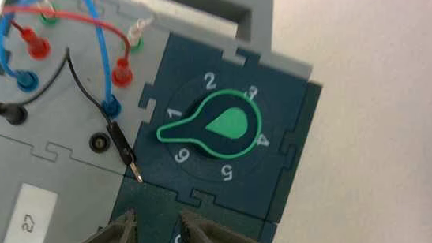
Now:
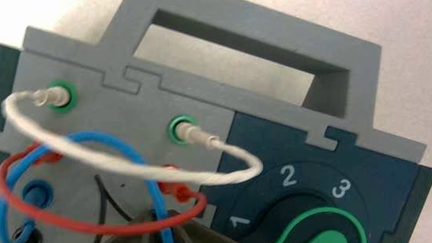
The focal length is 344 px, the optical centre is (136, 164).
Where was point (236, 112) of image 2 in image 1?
[171, 33]
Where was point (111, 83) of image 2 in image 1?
[85, 8]
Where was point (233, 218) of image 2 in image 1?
[169, 111]
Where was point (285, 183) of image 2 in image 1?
[208, 86]
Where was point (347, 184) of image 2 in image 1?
[254, 90]
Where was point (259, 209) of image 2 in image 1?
[189, 104]
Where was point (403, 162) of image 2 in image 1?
[295, 79]
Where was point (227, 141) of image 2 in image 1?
[164, 53]
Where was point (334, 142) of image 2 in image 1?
[243, 60]
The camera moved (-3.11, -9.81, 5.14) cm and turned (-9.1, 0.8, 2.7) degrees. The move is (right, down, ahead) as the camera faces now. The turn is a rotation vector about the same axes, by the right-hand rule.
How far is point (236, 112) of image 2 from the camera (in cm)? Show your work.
Same point in image 1: (171, 33)
Lens distortion: small
Corrected for the turn = (171, 33) rotated by (9.1, -0.8, -2.7) degrees = (161, -36)
Disparity in y = -36 - 112 = -148 px
Pixels from centre = -36 - 164 = -200 px
Depth = (focal length * move down - pixels from centre * move ahead) / disparity = (344 * (-9.81) - (-200) * 5.14) / (-148) = (-3374.64 - (-1028)) / (-148) = -2346.64 / (-148) = 15.9 cm
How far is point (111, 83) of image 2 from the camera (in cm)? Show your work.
Same point in image 1: (85, 8)
Lens distortion: small
Corrected for the turn = (85, 8) rotated by (9.1, -0.8, -2.7) degrees = (66, -61)
Disparity in y = -61 - 83 = -144 px
Pixels from centre = -61 - 164 = -225 px
Depth = (focal length * move down - pixels from centre * move ahead) / disparity = (344 * (-9.81) - (-225) * 5.14) / (-144) = (-3374.64 - (-1156.5)) / (-144) = -2218.14 / (-144) = 15.4 cm
